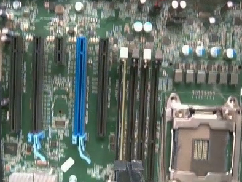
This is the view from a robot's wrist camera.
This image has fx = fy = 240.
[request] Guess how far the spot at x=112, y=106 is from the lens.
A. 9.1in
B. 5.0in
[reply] A
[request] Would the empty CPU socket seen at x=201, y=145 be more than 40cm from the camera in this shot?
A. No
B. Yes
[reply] A
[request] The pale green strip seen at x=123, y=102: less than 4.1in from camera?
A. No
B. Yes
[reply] A
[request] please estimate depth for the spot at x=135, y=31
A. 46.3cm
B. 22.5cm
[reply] B
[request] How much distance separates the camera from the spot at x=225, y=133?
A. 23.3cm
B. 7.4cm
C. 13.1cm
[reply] A
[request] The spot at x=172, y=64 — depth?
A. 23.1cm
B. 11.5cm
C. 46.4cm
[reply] A
